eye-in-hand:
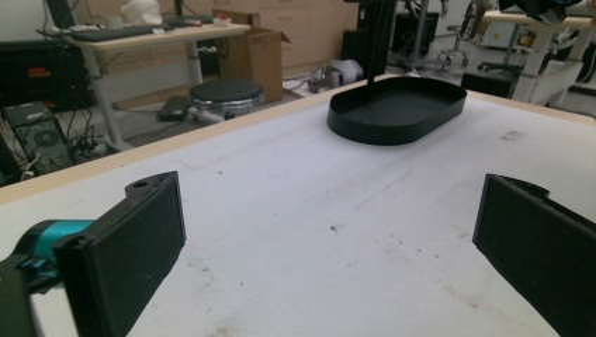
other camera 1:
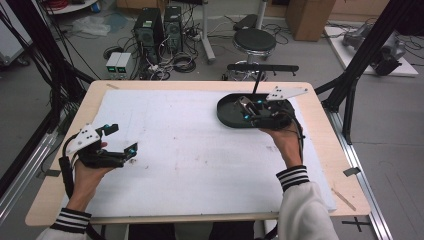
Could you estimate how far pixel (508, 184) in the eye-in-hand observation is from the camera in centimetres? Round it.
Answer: I'd estimate 8 cm.
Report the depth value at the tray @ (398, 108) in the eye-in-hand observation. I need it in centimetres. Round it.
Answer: About 55 cm from the camera.
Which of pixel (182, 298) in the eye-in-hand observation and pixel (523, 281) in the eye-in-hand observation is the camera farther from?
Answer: Pixel (182, 298) in the eye-in-hand observation is further.
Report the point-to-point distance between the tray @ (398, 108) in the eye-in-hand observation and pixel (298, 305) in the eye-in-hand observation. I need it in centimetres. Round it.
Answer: 43 cm
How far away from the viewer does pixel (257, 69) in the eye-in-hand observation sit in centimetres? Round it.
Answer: Looks like 226 cm.
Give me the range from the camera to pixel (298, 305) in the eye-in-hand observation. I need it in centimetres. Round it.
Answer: It's roughly 21 cm from the lens.
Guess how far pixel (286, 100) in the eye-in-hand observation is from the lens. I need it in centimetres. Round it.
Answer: It's roughly 249 cm from the lens.
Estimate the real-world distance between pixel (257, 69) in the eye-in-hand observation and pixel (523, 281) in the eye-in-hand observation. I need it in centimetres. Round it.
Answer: They're about 234 cm apart.
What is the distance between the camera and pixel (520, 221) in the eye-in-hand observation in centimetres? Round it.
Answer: Approximately 8 cm.
